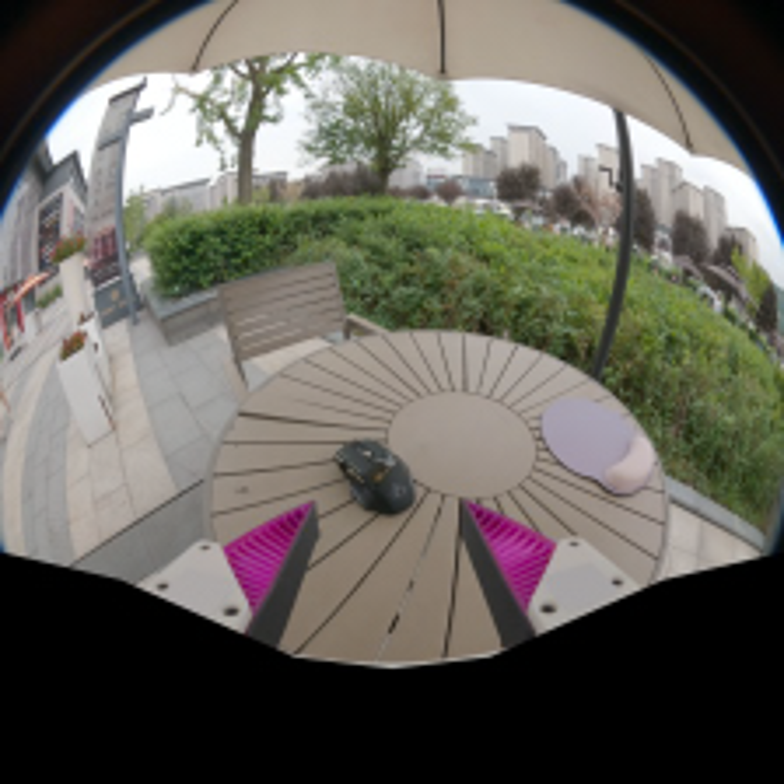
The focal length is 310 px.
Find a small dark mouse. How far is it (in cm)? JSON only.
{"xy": [379, 481], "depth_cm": 35.8}
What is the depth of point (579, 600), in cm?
6.0
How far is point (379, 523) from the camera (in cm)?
34.7
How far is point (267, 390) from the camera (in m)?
0.570
